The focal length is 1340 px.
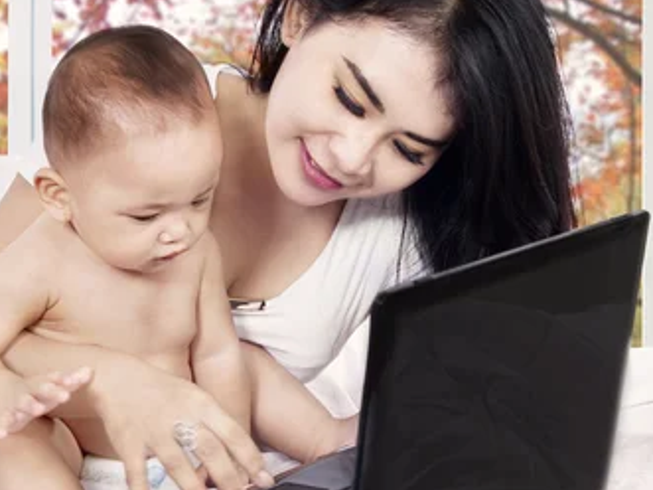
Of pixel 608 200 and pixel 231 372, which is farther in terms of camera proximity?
pixel 608 200

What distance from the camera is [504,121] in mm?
1637

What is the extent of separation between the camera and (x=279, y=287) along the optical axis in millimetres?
1892

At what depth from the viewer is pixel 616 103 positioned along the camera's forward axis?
4439 millimetres

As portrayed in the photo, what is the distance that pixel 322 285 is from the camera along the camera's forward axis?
74.4 inches

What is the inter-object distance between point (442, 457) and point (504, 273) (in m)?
0.15

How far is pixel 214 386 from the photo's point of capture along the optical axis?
1.64 m

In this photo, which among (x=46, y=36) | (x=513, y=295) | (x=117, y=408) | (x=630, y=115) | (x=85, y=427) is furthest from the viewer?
(x=630, y=115)

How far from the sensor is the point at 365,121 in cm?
156

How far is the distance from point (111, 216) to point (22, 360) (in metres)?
0.19

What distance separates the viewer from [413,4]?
159cm

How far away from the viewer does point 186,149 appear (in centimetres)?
137

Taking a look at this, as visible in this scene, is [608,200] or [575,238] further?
[608,200]

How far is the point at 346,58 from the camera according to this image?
61.7 inches

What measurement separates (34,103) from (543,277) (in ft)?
9.05

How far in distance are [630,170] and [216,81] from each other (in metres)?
2.80

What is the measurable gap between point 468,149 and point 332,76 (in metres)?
0.22

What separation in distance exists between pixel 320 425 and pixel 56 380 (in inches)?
21.8

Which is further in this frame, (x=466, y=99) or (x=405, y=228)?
(x=405, y=228)

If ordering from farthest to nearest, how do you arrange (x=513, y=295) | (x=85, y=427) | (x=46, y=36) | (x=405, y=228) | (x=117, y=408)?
(x=46, y=36), (x=405, y=228), (x=85, y=427), (x=117, y=408), (x=513, y=295)

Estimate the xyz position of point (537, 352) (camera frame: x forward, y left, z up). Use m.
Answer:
(1.10, -0.17, -0.09)

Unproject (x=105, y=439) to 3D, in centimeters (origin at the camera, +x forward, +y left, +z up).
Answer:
(156, 25, -22)

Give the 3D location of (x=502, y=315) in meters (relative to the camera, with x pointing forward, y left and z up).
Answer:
(1.04, -0.14, -0.05)
